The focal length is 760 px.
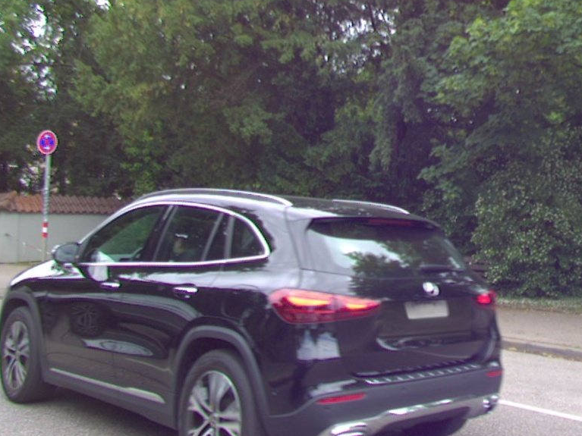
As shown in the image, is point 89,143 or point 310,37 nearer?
point 310,37

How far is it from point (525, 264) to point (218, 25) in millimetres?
15380

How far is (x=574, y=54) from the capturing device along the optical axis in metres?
9.63

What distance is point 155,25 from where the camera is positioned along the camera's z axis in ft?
52.0

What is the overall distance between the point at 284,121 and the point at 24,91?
15284mm

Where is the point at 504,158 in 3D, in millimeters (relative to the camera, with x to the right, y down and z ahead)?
(4583, -1230, 15740)

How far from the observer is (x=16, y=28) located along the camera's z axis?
83.0 feet

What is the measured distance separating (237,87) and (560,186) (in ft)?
25.2

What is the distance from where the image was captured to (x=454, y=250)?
10.6 ft

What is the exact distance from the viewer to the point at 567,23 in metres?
9.56

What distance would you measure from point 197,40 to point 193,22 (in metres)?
1.61

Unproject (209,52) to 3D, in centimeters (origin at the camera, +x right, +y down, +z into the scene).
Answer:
(-156, -328, 1590)

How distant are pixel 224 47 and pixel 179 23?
3309mm

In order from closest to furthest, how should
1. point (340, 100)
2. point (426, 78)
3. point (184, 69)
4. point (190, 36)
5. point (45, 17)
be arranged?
point (426, 78)
point (190, 36)
point (184, 69)
point (340, 100)
point (45, 17)

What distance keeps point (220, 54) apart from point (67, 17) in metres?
7.64

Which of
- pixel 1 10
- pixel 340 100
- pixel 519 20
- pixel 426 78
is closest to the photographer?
pixel 519 20

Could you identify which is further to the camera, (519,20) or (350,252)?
(519,20)

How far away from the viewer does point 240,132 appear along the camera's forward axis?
16130mm

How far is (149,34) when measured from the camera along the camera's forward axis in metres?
15.6

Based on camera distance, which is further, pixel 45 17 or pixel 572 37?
pixel 45 17

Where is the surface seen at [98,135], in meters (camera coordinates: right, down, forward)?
(-6.40, -2.80, 27.86)

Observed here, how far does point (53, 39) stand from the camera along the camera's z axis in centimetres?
2894

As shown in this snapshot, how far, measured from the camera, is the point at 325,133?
18795 mm
